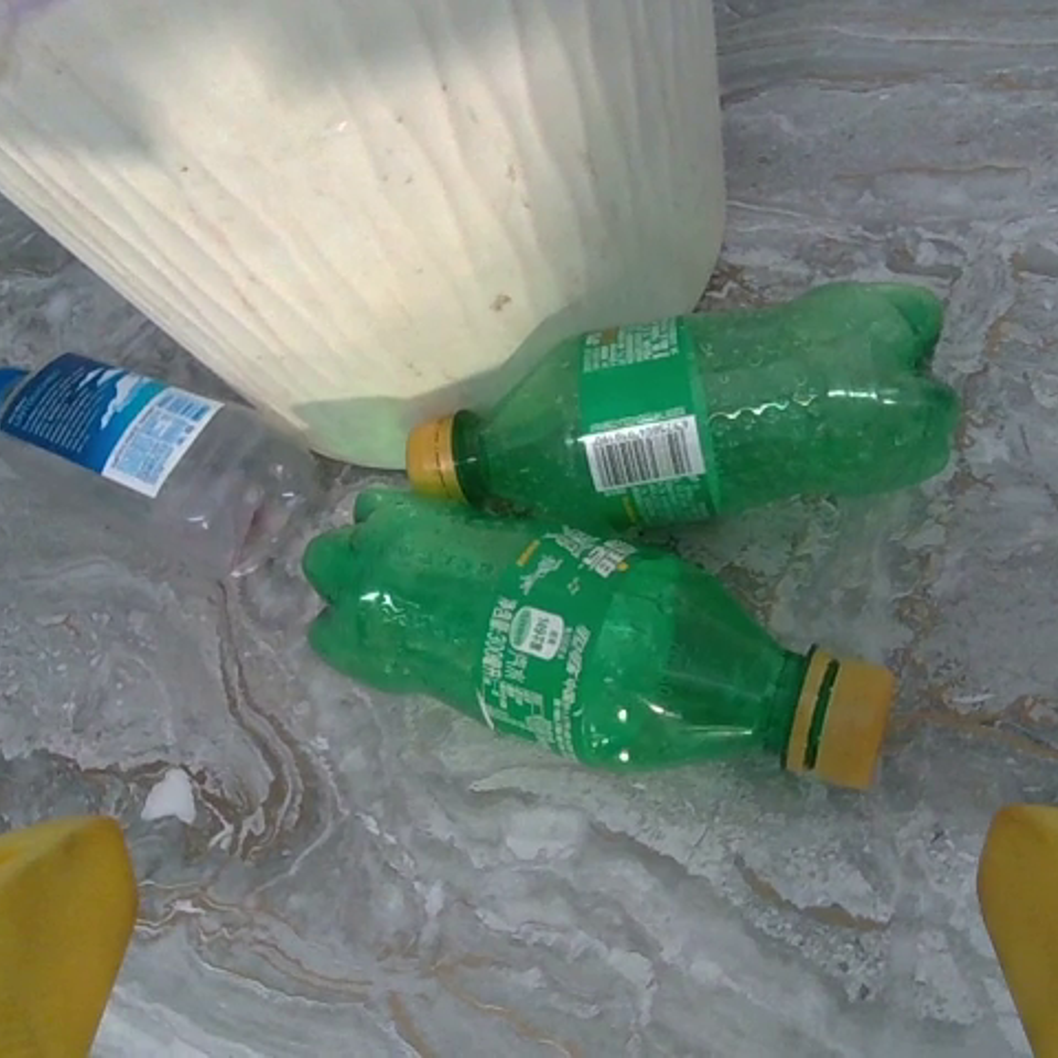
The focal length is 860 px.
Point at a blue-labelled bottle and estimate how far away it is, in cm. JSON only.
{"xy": [139, 430], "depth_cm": 29.9}
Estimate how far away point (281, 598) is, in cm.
31.5
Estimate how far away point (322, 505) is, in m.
0.329
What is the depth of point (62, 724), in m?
0.318
